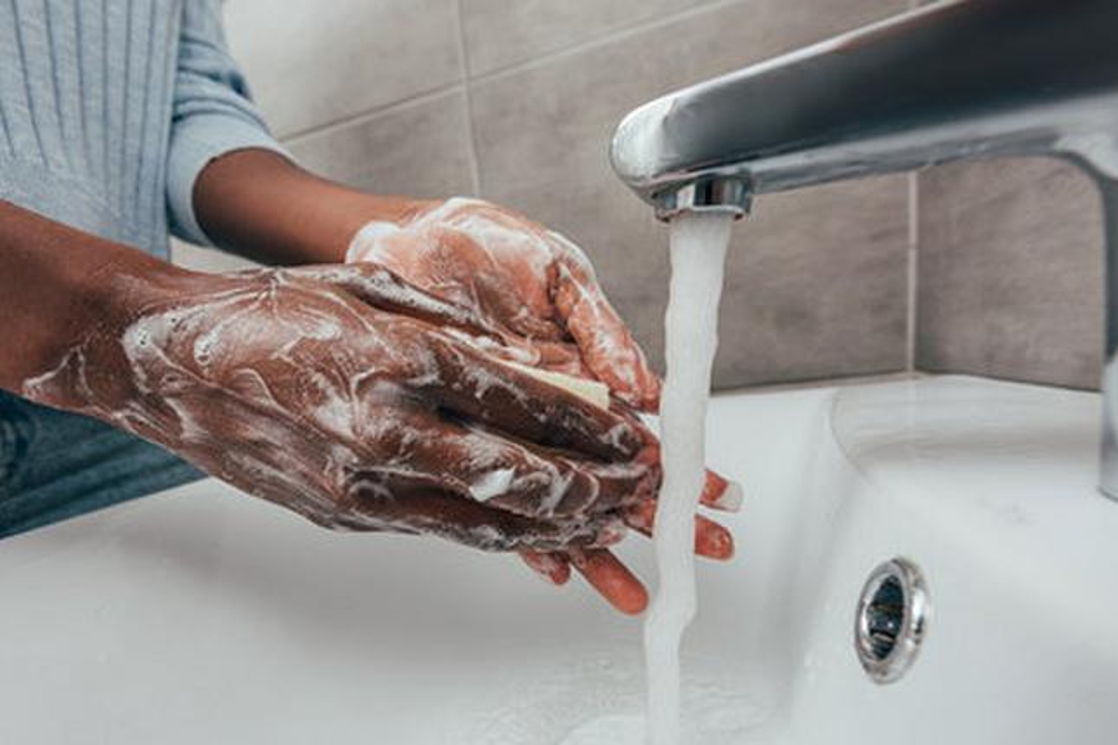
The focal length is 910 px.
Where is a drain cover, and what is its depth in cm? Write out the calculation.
Pixel: (891, 619)
Edge pixels: (881, 681), (902, 558)
Span in the image = sqrt((902 - 881)**2 + (681 - 558)**2) = 125 px
Real span ~ 3.1 cm
Depth = focal length * real span / span in the image = 910 * 3.1 / 125 = 22.6 cm
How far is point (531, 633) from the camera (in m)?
0.334
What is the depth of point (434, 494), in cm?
24.4
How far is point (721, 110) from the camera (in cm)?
19.2
